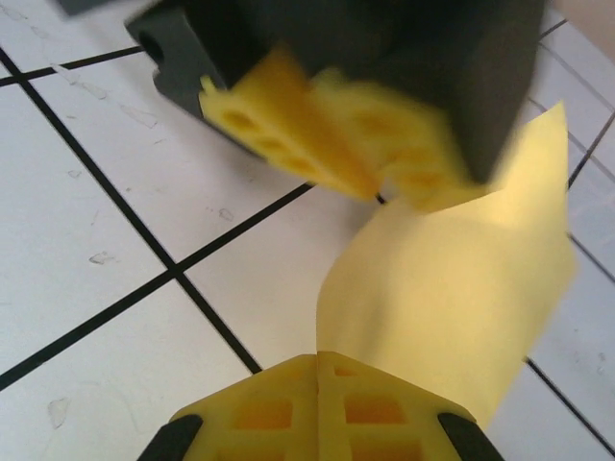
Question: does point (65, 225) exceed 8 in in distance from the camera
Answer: Nope.

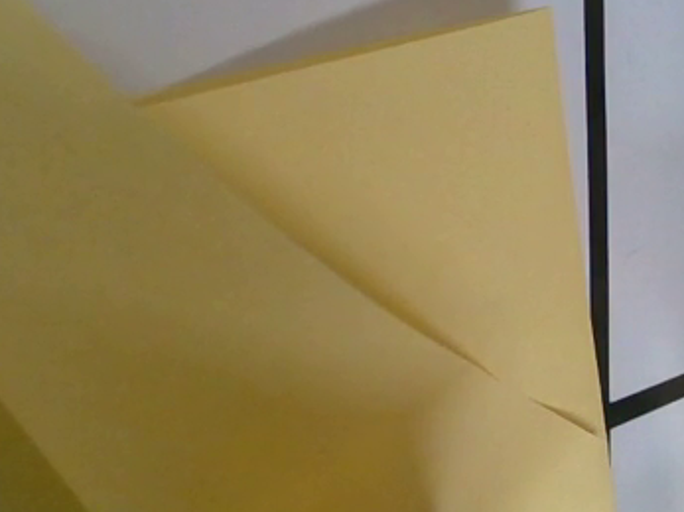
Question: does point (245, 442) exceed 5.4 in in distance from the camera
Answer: Nope.

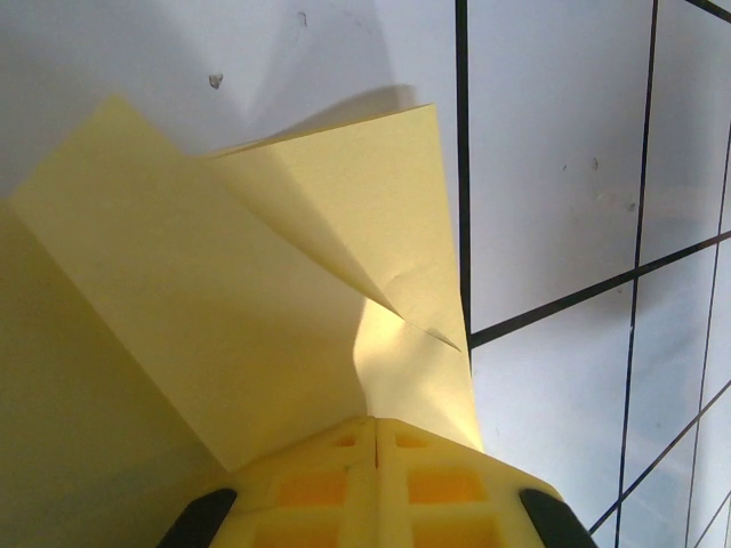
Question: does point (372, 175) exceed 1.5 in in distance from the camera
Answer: Yep.

